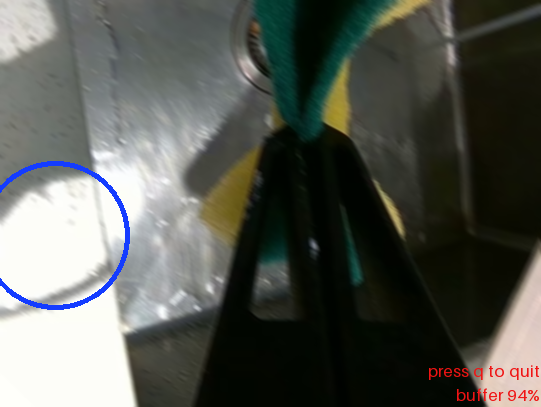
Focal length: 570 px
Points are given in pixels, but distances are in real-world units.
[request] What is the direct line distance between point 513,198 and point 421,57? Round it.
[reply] 0.21 m.
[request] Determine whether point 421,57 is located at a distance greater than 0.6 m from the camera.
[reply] Yes.
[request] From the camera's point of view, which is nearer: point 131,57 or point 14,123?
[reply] Point 14,123.
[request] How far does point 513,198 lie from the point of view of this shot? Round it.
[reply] 0.70 m.
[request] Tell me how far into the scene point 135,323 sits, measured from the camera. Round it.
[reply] 0.56 m.
